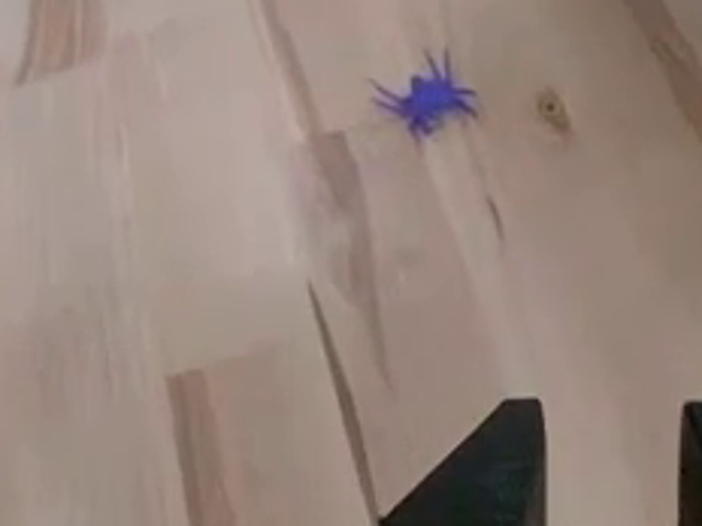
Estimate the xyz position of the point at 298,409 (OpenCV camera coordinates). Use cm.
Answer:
(-1.3, 3.8, 26.4)

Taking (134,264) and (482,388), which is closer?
(482,388)

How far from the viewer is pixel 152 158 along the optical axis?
32.2 cm

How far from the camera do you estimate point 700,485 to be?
89 millimetres

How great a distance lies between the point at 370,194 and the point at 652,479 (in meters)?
0.118

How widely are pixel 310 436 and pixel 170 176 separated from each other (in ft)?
0.333

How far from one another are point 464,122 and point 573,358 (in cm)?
8.6

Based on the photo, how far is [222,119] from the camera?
12.77 inches

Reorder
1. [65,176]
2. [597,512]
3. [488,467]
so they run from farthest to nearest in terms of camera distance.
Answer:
[65,176], [597,512], [488,467]

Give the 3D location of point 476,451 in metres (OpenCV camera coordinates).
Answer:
(0.012, 0.017, 0.089)

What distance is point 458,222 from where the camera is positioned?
0.280 metres

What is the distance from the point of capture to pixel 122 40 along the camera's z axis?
35.4 centimetres

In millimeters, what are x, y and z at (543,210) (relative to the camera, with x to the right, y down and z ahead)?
(55, -15, 275)

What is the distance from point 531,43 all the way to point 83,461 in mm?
178

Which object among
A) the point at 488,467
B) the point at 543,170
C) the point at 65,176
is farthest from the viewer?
the point at 65,176

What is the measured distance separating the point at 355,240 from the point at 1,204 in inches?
4.59

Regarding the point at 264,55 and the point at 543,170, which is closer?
the point at 543,170

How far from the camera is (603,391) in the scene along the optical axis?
0.242 meters

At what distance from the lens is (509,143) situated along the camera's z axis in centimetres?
29.0

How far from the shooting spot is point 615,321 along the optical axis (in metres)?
0.251

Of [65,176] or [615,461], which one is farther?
[65,176]

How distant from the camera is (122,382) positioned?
0.927ft
